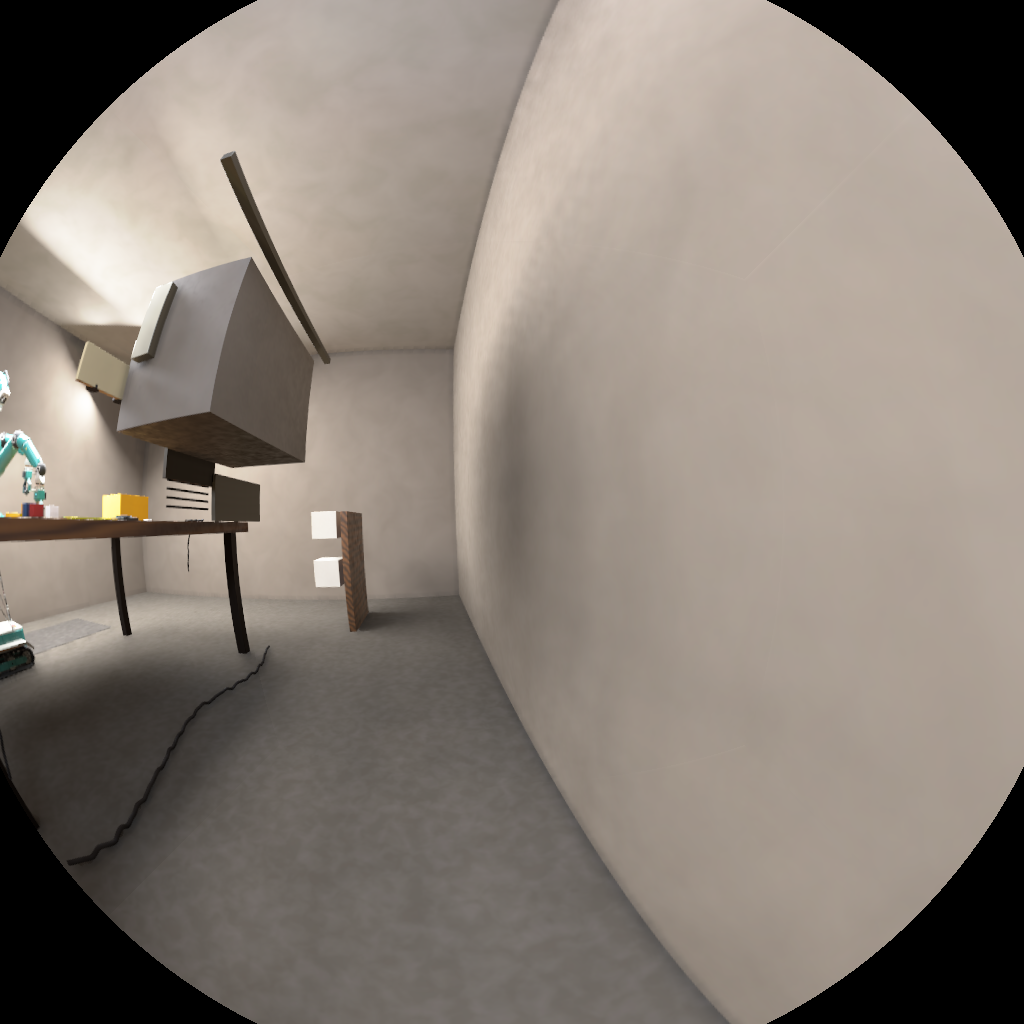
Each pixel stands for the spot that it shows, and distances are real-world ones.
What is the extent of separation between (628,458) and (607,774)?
561mm

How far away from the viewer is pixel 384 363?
330.6cm

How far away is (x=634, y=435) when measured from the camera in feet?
1.455

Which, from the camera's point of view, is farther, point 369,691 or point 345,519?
point 345,519

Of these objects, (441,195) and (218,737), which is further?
(441,195)

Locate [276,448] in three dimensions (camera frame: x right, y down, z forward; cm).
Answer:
(-93.6, -25.2, 113.4)

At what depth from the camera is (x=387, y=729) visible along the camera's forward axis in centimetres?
102.6

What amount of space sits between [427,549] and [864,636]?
3.425m

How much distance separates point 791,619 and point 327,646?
225.2cm

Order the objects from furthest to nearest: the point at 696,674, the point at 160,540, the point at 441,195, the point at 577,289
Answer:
the point at 160,540 → the point at 441,195 → the point at 577,289 → the point at 696,674

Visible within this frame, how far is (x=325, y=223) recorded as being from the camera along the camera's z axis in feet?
4.611

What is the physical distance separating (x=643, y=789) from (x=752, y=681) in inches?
11.84

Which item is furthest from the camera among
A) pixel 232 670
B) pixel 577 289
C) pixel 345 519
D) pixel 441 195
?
pixel 345 519

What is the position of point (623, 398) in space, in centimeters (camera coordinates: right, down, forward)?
(16.1, -16.4, 46.2)

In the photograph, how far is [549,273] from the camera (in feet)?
2.262

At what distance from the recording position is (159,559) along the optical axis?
8.332 feet

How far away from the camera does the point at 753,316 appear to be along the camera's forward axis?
0.223 metres

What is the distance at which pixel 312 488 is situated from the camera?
122.08 inches

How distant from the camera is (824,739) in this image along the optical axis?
5.88 inches

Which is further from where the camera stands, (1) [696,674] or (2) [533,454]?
(2) [533,454]

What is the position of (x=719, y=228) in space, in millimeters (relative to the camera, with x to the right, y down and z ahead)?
(215, -294, 224)

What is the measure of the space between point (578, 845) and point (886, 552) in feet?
2.716

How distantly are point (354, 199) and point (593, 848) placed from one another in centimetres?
292.5
